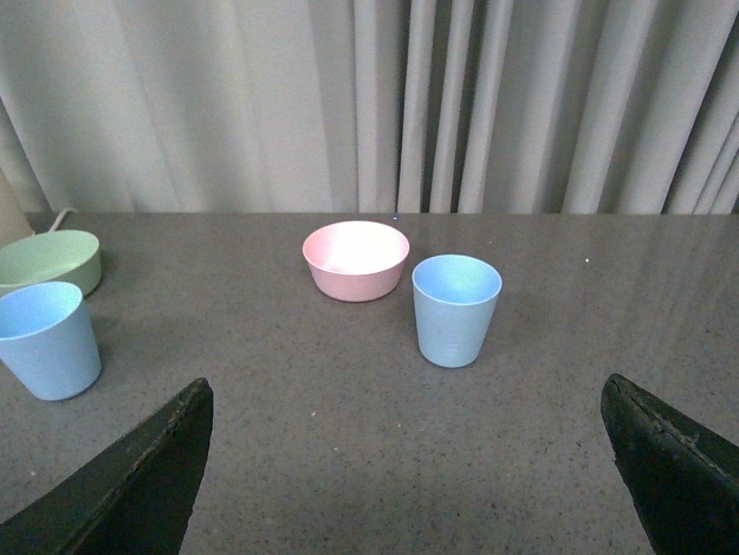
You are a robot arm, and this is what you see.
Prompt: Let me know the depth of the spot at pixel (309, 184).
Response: 716 millimetres

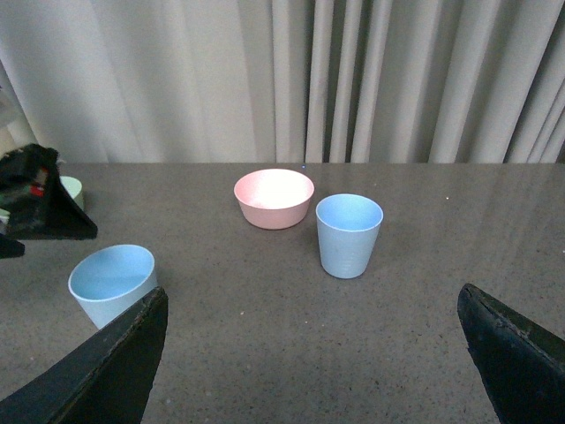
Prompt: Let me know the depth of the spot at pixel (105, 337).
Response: 76 millimetres

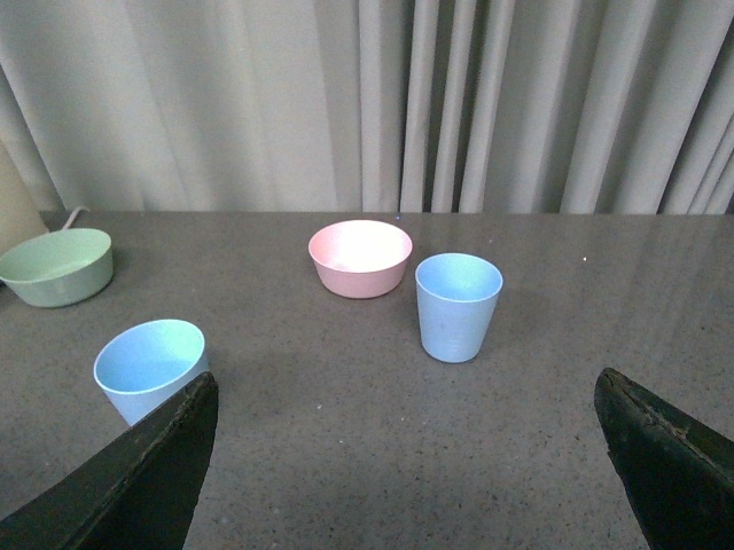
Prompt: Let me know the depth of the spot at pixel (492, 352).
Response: 447 millimetres

